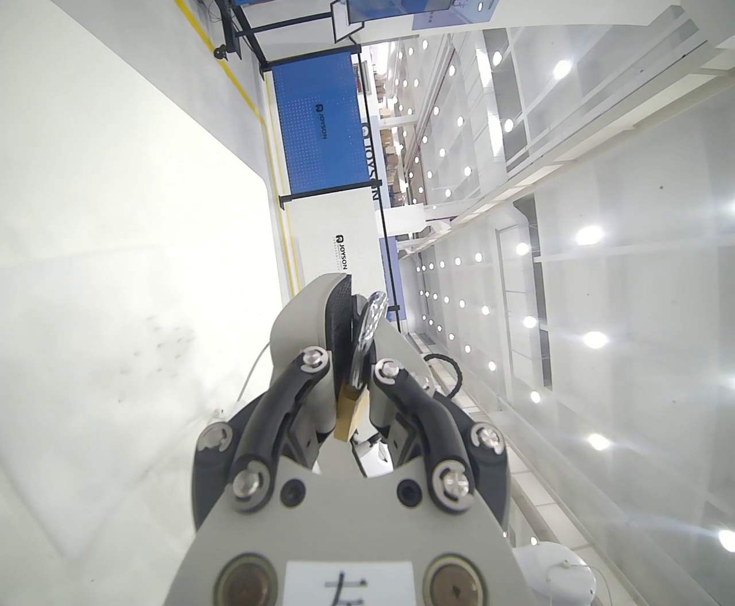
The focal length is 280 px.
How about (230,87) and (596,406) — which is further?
(596,406)

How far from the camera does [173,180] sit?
0.329m

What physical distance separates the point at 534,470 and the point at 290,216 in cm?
766.3

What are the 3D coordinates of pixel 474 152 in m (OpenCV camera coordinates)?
(2.860, -3.681, 6.568)

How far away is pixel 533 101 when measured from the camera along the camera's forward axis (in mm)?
5127

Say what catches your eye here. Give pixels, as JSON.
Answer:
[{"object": "silvery shackle", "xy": [367, 324]}]

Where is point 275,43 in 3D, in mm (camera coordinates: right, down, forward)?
(-856, -2717, 2707)

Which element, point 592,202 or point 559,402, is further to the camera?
point 559,402

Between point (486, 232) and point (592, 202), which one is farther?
point (486, 232)

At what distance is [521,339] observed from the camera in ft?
21.538

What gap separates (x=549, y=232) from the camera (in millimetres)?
5757

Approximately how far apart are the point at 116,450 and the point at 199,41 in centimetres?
256.2

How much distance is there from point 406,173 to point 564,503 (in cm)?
912.7

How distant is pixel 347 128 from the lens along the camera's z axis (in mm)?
3047

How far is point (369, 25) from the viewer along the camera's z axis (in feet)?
8.505

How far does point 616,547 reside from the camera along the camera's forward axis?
443.8 cm

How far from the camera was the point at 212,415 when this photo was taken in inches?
14.29

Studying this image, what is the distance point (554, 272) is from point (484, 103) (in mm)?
4053
